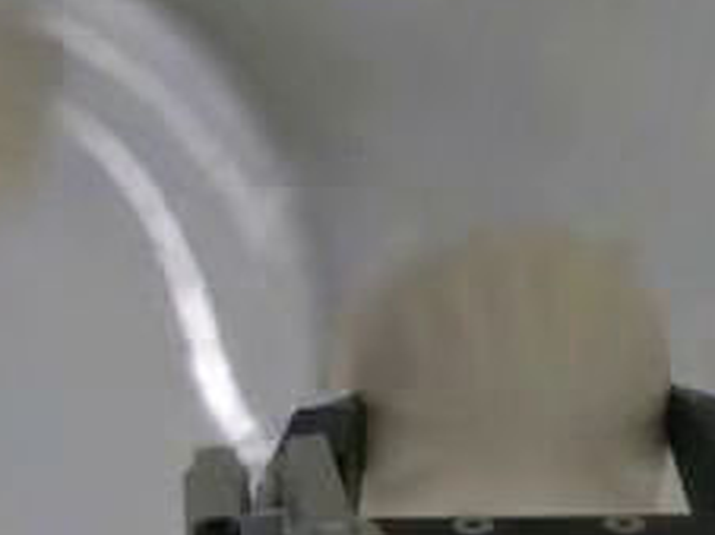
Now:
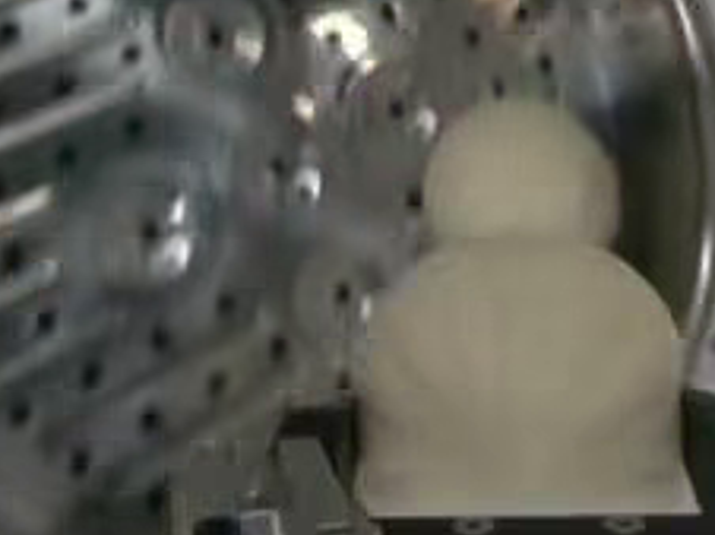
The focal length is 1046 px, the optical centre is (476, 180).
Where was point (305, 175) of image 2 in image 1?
out of view
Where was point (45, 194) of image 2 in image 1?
out of view
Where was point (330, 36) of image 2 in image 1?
out of view
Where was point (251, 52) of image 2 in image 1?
out of view
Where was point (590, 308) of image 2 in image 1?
moved
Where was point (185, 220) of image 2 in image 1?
out of view
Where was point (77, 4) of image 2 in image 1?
out of view
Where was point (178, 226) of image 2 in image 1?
out of view
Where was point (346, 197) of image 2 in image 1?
out of view
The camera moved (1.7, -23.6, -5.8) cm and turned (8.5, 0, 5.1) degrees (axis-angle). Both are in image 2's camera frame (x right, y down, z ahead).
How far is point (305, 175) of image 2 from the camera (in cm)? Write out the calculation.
Same point in image 1: out of view, so can't triangulate
Depth ~ 38.0 cm
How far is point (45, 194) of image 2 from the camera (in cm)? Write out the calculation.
Same point in image 1: out of view, so can't triangulate
Depth ~ 34.5 cm
